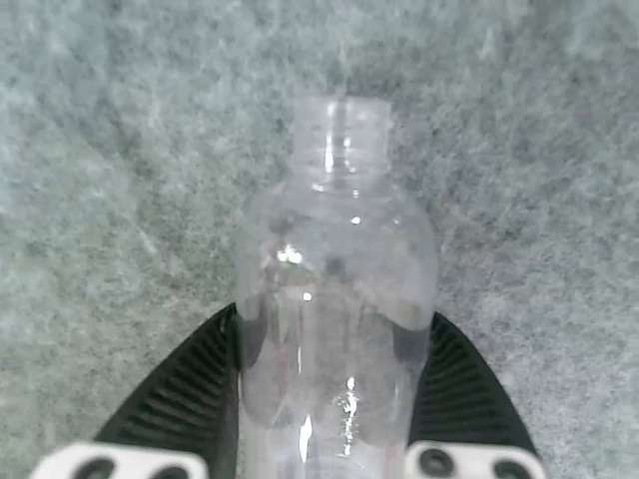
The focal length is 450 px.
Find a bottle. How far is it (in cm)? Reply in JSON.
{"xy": [337, 249], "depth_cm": 11.2}
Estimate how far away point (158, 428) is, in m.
0.083
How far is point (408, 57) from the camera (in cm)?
11.0
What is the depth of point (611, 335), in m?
0.142
